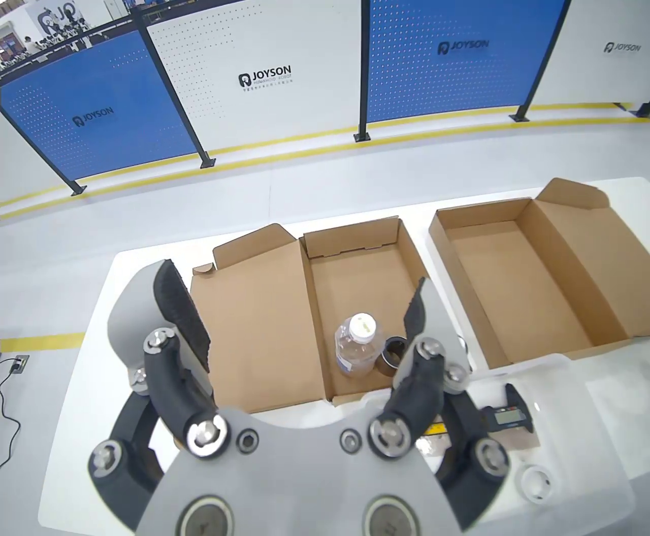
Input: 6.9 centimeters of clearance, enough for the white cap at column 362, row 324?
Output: yes
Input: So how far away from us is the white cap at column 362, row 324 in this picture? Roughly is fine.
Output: 28 centimeters or so.
